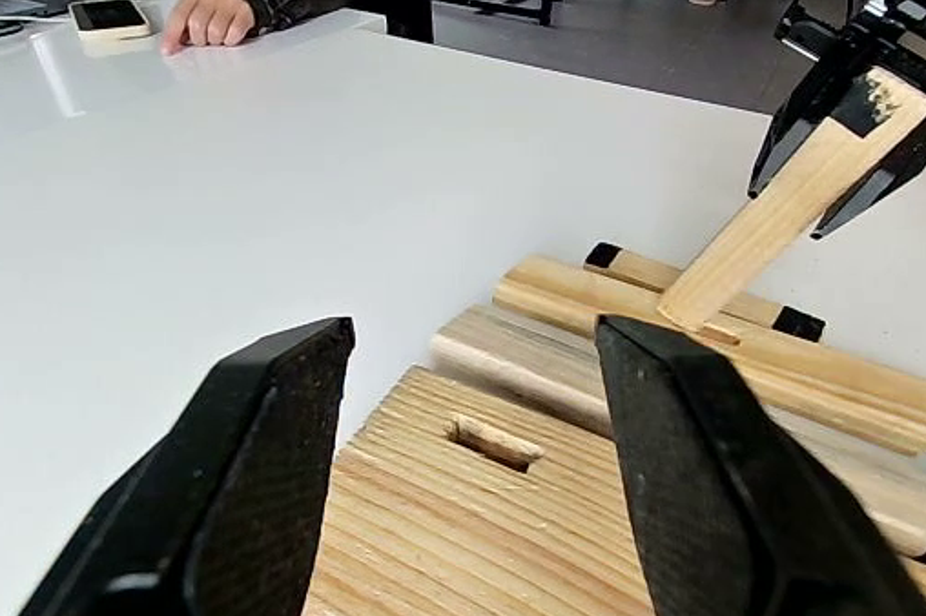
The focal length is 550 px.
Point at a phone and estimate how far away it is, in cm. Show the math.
Pixel: (110, 17)
Edge pixels: (73, 19), (146, 19)
Size in the image = 146 − 73 = 73 px
True size ≈ 8.9 cm
Distance = focal length × true size / size in the image = 550 × 8.9 / 73 = 67.1 cm
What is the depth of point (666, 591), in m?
0.071
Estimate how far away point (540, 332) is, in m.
0.264
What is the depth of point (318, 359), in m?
0.084
